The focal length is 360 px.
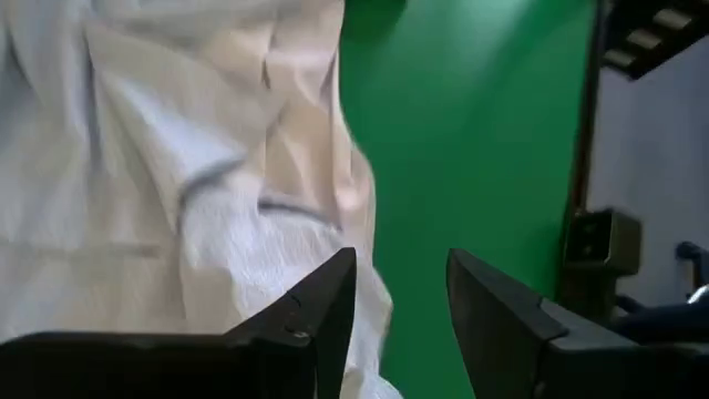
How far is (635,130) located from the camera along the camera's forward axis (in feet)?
4.355

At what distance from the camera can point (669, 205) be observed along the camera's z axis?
50.26 inches

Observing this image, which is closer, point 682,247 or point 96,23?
point 96,23

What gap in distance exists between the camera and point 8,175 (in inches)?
9.61

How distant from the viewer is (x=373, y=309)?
0.259 m

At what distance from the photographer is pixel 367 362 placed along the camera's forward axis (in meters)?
0.246

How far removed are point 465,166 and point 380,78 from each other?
4.19 inches

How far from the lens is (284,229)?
26.2cm

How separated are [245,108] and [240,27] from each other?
0.233 feet

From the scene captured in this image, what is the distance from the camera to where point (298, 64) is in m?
0.291

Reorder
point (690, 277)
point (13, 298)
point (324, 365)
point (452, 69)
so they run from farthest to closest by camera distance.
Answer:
point (690, 277) → point (452, 69) → point (13, 298) → point (324, 365)

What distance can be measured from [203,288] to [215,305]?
0.045 ft

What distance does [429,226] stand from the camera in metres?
0.287

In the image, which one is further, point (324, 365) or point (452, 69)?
point (452, 69)

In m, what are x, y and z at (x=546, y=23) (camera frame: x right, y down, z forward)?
(0.192, -0.182, 0.360)

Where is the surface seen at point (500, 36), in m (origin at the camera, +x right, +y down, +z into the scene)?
(0.139, -0.163, 0.346)

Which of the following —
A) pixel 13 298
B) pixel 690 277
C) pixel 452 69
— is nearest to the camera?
pixel 13 298

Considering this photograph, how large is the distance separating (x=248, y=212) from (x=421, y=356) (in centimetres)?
16.4

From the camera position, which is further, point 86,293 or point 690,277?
point 690,277

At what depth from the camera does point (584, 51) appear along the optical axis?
36.0 cm

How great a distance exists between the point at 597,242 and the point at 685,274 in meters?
1.361

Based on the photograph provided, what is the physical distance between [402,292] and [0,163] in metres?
0.297

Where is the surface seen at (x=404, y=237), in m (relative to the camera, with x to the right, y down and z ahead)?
(0.037, 0.027, 0.281)
